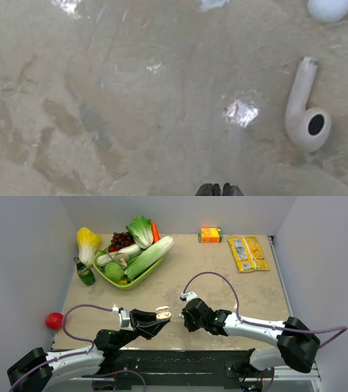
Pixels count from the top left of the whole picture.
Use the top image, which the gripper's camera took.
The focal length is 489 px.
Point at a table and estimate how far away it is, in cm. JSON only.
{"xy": [6, 17], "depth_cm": 18.8}
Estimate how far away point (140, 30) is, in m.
0.178
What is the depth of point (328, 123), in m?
0.172
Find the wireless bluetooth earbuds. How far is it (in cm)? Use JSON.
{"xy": [299, 116], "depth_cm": 17.3}
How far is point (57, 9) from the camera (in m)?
0.183
